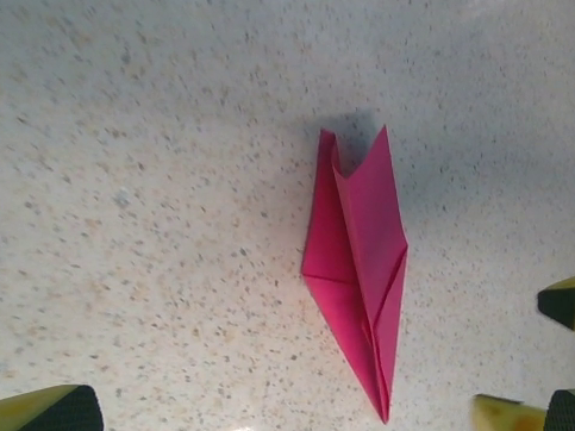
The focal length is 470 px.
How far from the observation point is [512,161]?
0.442 m

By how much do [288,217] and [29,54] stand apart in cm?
15.6

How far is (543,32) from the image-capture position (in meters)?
0.492

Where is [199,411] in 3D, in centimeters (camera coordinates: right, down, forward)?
(-4.8, 10.6, 24.9)

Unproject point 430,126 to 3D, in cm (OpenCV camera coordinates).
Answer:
(11.6, -7.2, 37.3)

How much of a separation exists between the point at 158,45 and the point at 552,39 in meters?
0.453

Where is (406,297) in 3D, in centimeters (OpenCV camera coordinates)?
(9.1, 6.2, 34.6)

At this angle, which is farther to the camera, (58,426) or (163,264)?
(163,264)

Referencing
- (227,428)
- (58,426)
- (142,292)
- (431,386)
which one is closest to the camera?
(58,426)

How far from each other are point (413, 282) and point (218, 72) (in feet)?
0.679

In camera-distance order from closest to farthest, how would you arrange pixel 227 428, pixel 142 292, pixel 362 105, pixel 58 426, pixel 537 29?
pixel 58 426 → pixel 142 292 → pixel 227 428 → pixel 362 105 → pixel 537 29

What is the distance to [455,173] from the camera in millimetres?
388

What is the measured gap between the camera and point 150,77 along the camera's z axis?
24.8 centimetres

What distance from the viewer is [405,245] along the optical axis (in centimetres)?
34.5

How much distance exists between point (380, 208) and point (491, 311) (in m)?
0.184

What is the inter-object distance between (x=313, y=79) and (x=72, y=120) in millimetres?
151

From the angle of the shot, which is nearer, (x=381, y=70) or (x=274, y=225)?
(x=274, y=225)

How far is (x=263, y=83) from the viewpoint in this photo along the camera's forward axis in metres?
0.287

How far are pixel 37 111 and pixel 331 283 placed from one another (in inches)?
7.40

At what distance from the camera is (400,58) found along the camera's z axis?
35.8 cm

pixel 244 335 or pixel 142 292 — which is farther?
pixel 244 335

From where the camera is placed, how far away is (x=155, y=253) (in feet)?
0.795

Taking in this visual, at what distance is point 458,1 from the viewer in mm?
406
